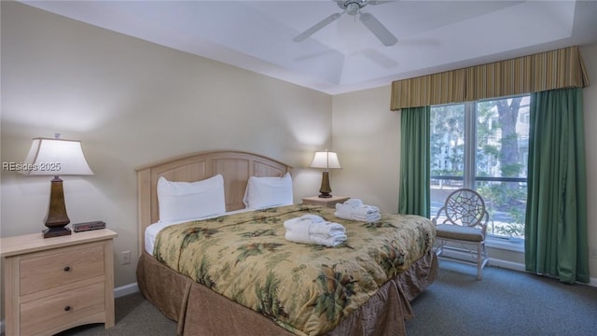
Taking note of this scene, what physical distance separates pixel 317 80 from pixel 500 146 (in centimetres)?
257

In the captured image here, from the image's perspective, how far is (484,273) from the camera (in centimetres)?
331

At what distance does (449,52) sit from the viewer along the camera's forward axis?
3.47m

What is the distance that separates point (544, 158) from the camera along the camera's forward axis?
10.3 feet

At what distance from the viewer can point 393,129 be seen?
4.43 m

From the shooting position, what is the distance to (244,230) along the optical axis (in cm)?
236

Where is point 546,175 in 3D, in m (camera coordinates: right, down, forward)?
(2.72, 0.08, 3.15)

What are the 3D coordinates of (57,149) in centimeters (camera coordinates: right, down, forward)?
(-175, -13, 208)

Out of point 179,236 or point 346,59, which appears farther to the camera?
point 346,59

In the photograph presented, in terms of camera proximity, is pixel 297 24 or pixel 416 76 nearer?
pixel 297 24

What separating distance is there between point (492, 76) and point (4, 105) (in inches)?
187

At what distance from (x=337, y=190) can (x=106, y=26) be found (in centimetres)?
394

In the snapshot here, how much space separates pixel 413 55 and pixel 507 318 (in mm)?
3032

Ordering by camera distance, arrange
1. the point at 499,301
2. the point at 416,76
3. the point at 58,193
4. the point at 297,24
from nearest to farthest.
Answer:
the point at 58,193, the point at 499,301, the point at 297,24, the point at 416,76

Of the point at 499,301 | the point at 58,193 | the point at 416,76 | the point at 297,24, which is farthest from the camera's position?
the point at 416,76

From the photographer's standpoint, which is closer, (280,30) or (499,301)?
(499,301)

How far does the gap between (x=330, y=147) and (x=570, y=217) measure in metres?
3.29

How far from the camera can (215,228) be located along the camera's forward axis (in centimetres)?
241

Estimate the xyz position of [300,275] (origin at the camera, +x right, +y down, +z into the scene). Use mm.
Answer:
(12, 554, 1472)

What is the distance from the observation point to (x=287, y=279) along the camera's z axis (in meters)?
1.49

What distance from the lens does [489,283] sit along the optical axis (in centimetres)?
305

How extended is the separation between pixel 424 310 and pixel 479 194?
2017mm

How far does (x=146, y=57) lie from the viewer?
2861 mm
